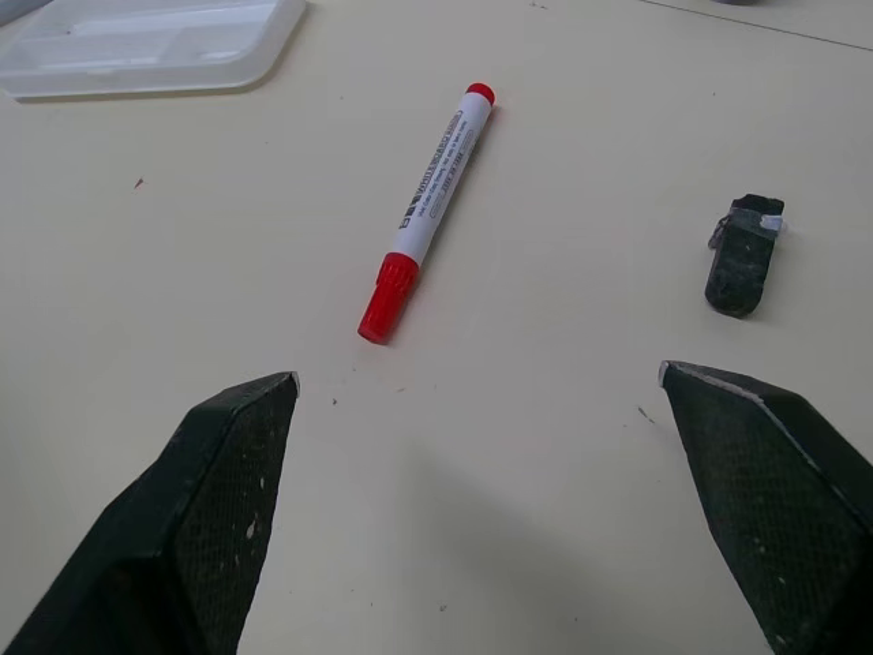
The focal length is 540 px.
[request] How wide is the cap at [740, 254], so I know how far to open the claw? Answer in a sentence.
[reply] To fit around the cap at [740, 254], the fingers should spread 2.0 centimetres.
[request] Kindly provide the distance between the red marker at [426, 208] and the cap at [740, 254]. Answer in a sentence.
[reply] The red marker at [426, 208] and the cap at [740, 254] are 10.7 centimetres apart.
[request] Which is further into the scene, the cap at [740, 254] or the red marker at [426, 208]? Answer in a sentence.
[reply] Seen from the camera, of the cap at [740, 254] and the red marker at [426, 208] the further one is the red marker.
